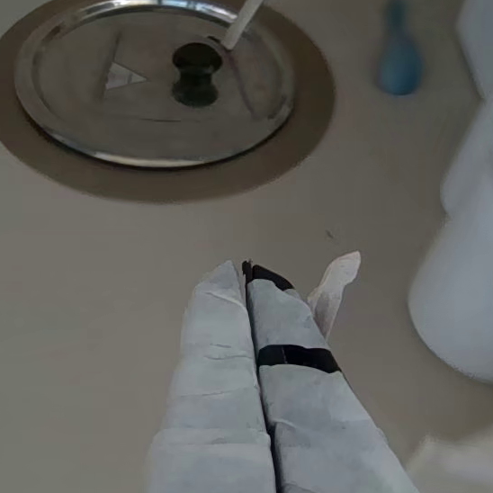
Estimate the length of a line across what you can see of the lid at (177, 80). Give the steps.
True size ~ 24.3 cm
Opposite edges: (15, 80), (293, 80)
Size in pixels = 293 - 15 = 278 px
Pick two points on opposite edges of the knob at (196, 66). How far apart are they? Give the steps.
True size ~ 5.6 cm
Opposite edges: (196, 106), (197, 42)
Size in pixels = sqrt((197 - 196)**2 + (106 - 42)**2) = 64 px
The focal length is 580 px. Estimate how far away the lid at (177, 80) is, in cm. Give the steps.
Depth = focal length * true size / size in pixels = 580 * 24.3 / 278 = 50.7 cm
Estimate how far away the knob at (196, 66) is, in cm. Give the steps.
Depth = focal length * true size / size in pixels = 580 * 5.6 / 64 = 50.8 cm
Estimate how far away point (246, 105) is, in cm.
49.2
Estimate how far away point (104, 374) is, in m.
0.35
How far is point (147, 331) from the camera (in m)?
0.37
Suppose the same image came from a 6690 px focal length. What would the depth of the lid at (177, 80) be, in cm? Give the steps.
Depth = focal length * true size / size in pixels = 6690 * 24.3 / 278 = 584.8 cm
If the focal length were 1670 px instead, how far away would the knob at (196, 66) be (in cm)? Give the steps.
Depth = focal length * true size / size in pixels = 1670 * 5.6 / 64 = 146.1 cm
